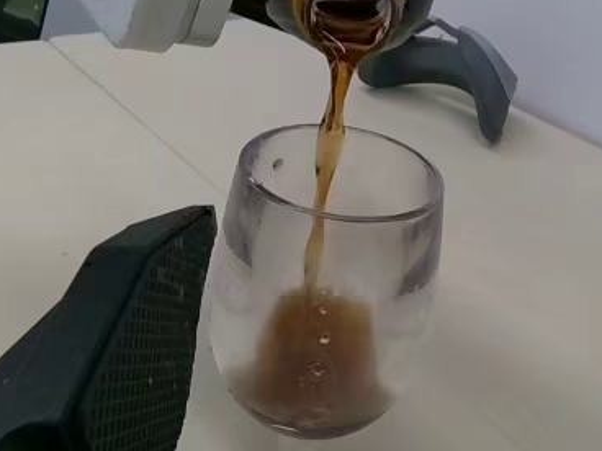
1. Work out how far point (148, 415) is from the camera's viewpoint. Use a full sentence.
The estimated depth of point (148, 415) from the camera is 3.0 inches.
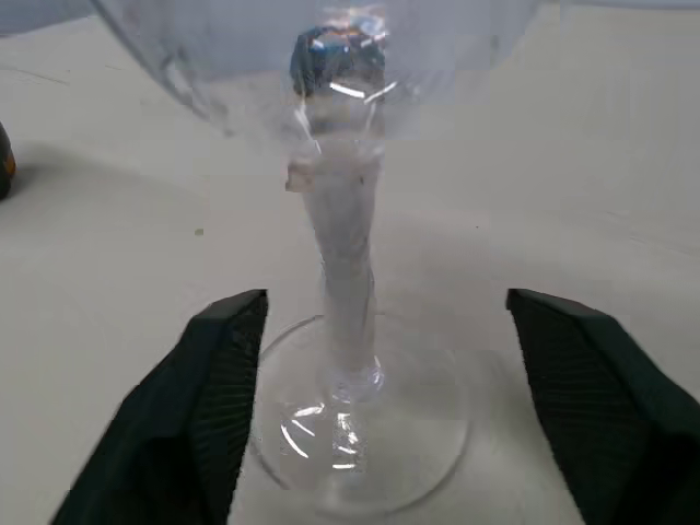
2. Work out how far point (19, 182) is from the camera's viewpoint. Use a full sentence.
The estimated depth of point (19, 182) from the camera is 10.5 inches.
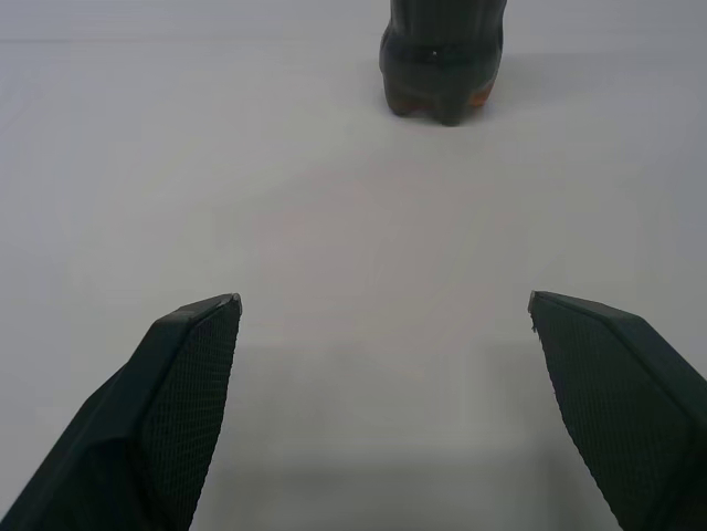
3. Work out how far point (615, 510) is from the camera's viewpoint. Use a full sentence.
The estimated depth of point (615, 510) from the camera is 2.8 inches.
